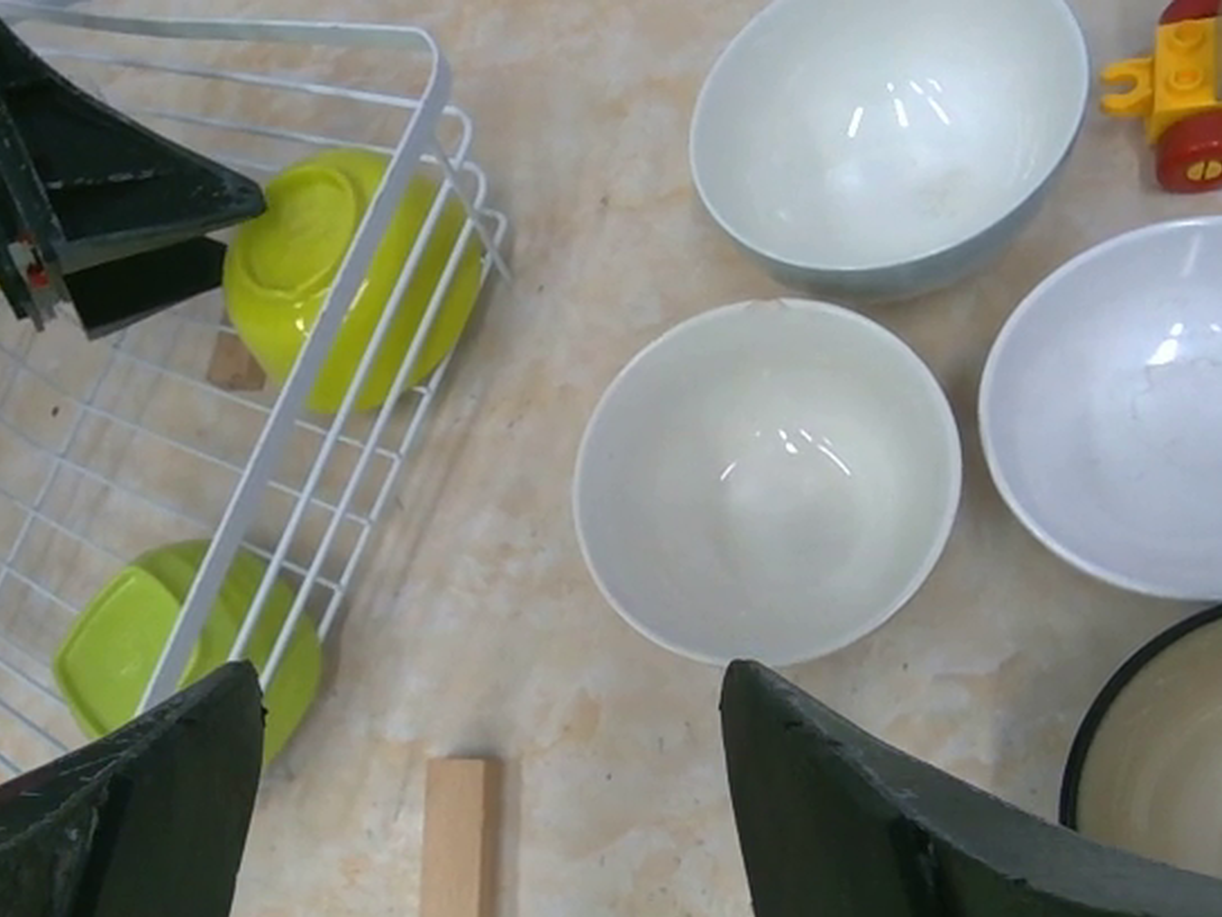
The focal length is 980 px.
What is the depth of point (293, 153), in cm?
50.7
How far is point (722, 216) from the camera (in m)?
0.32
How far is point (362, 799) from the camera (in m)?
0.39
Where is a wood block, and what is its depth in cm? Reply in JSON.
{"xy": [457, 861], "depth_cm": 35.4}
